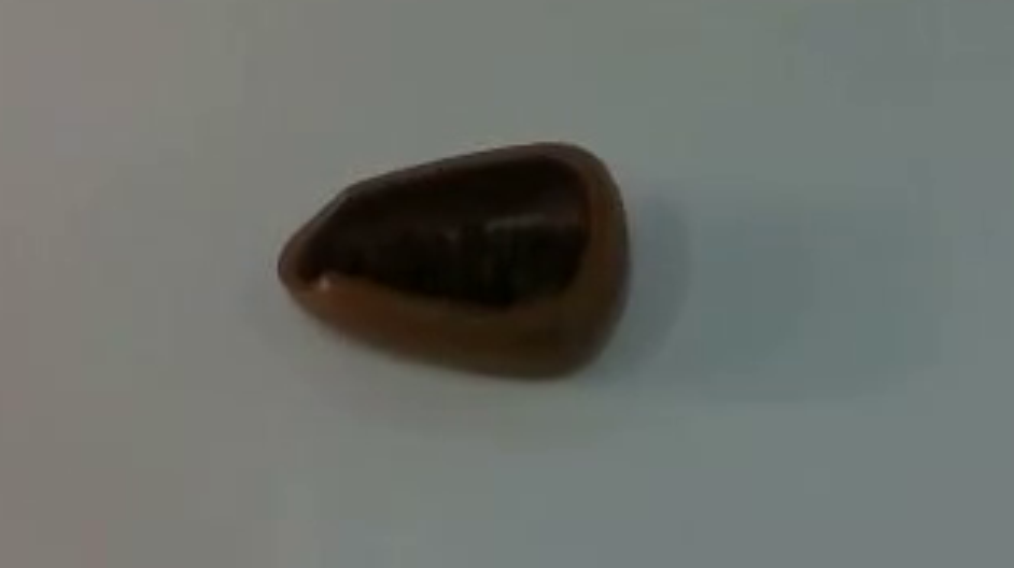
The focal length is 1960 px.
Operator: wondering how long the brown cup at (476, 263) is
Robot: around 9 cm
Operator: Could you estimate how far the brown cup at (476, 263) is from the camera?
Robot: Maybe 54 cm.
